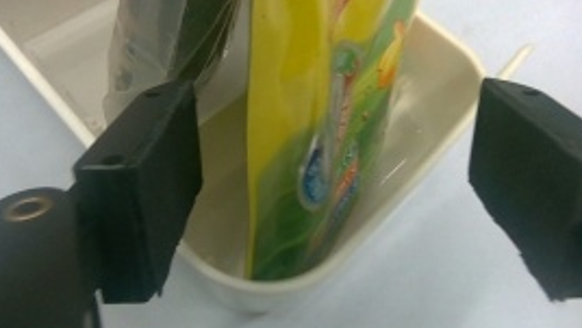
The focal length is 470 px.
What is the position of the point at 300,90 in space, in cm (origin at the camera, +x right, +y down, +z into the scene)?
(0.2, -1.5, 9.4)

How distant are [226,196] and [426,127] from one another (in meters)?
0.10

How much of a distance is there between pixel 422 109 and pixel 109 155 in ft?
0.59

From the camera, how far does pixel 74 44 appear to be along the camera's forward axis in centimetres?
24.2

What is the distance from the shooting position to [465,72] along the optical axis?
0.635 ft

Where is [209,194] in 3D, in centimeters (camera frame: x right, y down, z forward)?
(-3.5, 1.3, 20.6)

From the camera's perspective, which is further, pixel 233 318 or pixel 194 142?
pixel 233 318

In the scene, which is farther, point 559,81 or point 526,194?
point 559,81

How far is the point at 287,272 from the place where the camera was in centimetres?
12.2

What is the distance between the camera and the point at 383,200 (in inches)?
8.21

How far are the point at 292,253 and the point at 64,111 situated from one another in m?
0.07

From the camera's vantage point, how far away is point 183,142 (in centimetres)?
9.3

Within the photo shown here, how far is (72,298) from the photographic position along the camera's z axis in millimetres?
57

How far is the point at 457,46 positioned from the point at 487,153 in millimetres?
108

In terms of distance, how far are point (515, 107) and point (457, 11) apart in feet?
0.68

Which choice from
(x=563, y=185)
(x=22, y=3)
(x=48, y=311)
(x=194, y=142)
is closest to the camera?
(x=48, y=311)

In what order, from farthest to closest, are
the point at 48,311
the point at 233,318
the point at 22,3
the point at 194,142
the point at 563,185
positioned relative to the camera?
the point at 22,3 → the point at 233,318 → the point at 194,142 → the point at 563,185 → the point at 48,311

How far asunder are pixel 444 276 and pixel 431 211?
2.9cm

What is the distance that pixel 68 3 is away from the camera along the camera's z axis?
238mm

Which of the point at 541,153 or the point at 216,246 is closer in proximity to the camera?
the point at 541,153

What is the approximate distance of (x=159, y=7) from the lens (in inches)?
4.59

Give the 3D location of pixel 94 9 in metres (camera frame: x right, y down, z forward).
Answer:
(-0.106, -0.083, 0.252)

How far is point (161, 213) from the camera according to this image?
0.08m
